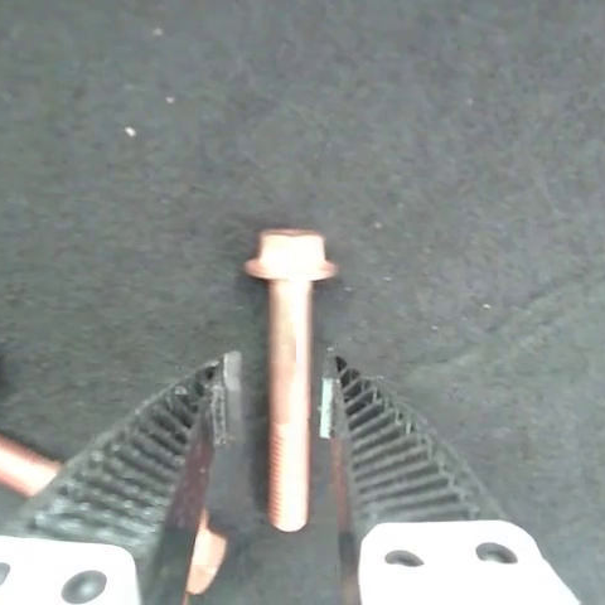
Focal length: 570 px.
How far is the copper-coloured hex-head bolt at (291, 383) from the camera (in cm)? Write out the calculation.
Real size: about 7.8 cm
Endpoints: (291, 230), (291, 531)
Size in the image = 531 - 230 = 301 px
Depth = focal length * real size / size in the image = 570 * 7.8 / 301 = 14.8 cm
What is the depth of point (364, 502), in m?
0.088
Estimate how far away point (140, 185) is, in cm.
14.3
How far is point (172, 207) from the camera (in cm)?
14.5
